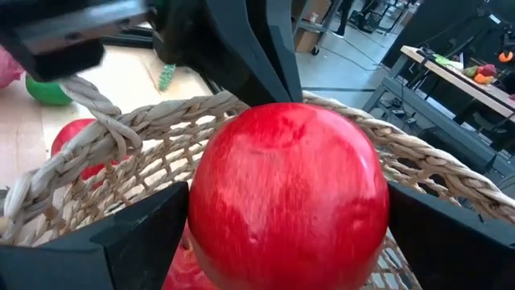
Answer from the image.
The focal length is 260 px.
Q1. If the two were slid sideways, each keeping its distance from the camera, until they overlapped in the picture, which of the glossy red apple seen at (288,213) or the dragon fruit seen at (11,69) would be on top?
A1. the glossy red apple

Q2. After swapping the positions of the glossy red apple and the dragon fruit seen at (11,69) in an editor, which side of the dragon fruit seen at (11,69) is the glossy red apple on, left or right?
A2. left

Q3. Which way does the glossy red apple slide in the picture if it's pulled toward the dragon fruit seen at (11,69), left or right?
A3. left

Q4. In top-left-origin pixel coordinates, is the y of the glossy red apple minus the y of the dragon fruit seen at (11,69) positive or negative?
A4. positive

